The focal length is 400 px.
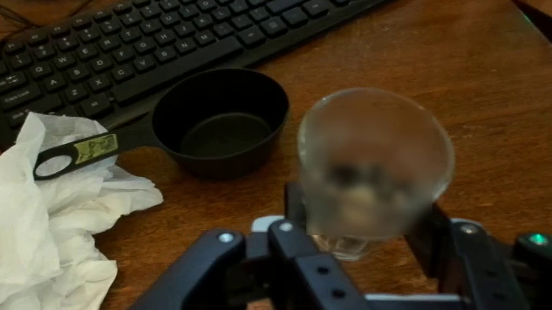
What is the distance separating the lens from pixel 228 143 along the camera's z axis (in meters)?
0.294

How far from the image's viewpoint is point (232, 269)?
0.111 meters

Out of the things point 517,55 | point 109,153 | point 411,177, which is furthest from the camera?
point 517,55

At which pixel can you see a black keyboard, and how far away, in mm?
[147, 41], 338 mm

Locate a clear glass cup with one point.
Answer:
(376, 149)

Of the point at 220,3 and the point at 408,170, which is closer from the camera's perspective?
the point at 408,170

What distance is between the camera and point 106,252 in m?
0.247

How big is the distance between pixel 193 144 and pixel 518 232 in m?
0.228

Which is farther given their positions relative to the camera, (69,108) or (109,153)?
(69,108)

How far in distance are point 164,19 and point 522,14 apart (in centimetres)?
33.9

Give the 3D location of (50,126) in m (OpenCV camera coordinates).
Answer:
(-0.150, -0.019, 0.266)

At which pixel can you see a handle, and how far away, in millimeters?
(94, 149), 249 millimeters

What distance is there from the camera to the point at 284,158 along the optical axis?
0.947 ft

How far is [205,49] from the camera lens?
33.5 cm

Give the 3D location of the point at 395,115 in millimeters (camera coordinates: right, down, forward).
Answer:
(43, -14, 144)

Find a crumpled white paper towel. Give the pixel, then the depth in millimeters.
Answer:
(39,229), 210 millimeters

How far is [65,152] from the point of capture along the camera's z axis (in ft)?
0.821

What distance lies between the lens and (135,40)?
341mm

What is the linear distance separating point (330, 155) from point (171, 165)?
0.528 feet

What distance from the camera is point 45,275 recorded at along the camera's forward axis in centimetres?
20.0

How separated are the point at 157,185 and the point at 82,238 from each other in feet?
0.206
